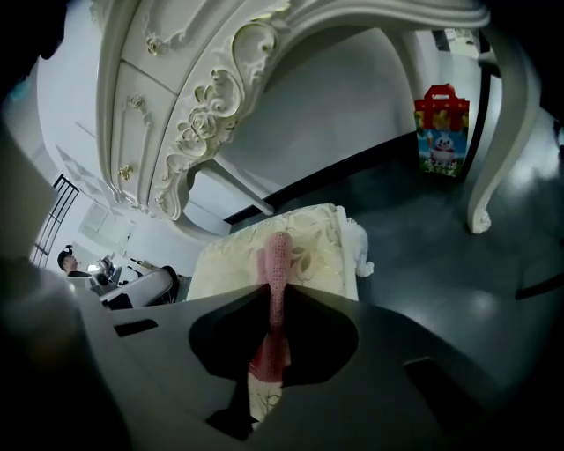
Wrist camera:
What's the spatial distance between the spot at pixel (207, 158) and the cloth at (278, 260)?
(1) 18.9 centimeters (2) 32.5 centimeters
1
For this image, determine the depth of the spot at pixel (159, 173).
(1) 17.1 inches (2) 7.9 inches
2
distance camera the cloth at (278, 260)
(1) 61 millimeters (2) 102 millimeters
2
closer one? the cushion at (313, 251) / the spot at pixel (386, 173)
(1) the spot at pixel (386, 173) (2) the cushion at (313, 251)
2
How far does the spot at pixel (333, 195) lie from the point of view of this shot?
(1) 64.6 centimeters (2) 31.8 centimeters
1
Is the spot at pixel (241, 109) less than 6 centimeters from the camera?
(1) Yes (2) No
2
